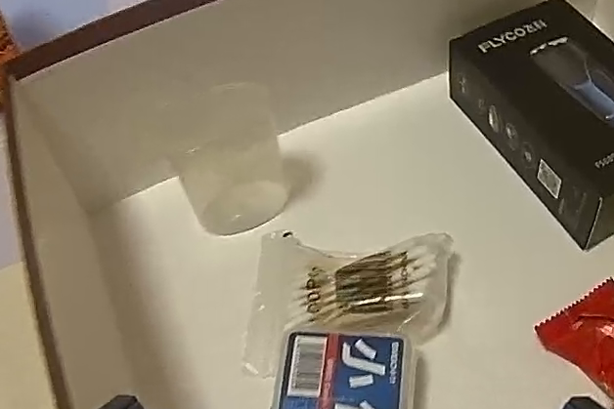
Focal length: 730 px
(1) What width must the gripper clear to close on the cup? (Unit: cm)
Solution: 5 cm.
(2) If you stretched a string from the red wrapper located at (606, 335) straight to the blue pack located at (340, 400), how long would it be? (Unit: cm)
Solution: 12 cm.
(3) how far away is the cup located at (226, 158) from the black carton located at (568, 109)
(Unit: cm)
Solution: 17 cm.
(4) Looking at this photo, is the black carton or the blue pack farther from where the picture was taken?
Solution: The black carton.
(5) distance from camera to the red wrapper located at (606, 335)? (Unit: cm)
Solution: 30 cm.
